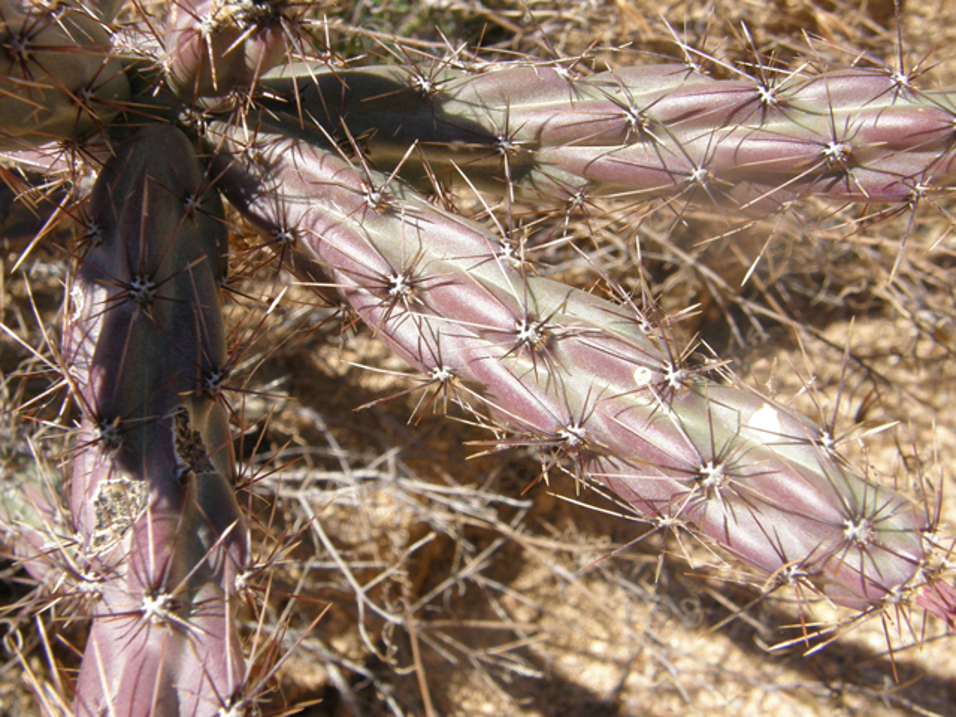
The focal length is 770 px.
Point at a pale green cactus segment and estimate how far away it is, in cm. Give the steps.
Position in the image: (580, 377)
Edge pixels: (215, 138), (920, 586)
Apparent size = √((920 - 215)² + (586 - 138)²) = 835 px
Physical size ≈ 15.0 cm
Distance = focal length · physical size / apparent size = 770 · 15.0 / 835 = 13.8 cm
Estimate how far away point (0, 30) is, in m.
0.122
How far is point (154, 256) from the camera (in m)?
0.145
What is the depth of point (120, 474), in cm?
13.6
